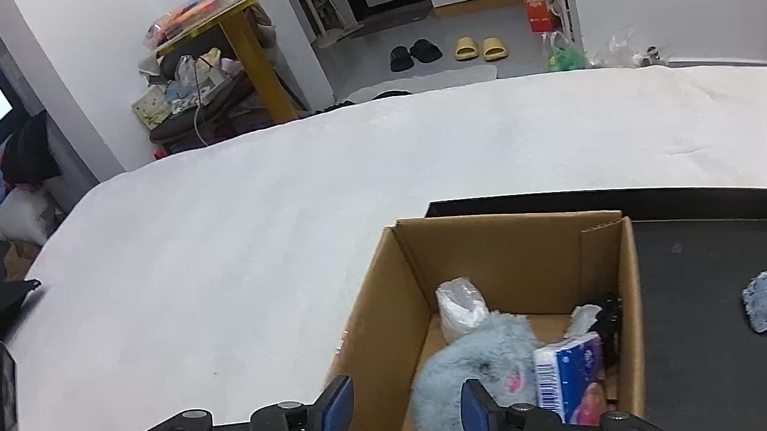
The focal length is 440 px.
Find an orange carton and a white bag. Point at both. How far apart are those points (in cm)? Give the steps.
Orange carton: at (538, 10), depth ≈ 170.6 cm
White bag: at (459, 305), depth ≈ 29.2 cm
Offset across the image ≈ 142.2 cm
Depth offset = 170.6 − 29.2 = 141.4 cm
Distance = √(offset across the image² + depth offset²) = √(142.2² + 141.4²) = 200.5 cm
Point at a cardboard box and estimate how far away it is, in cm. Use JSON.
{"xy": [377, 305], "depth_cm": 26.8}
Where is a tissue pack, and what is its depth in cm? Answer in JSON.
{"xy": [570, 370], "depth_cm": 20.7}
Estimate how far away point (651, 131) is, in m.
0.43
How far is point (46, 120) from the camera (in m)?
1.32
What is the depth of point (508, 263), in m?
0.28
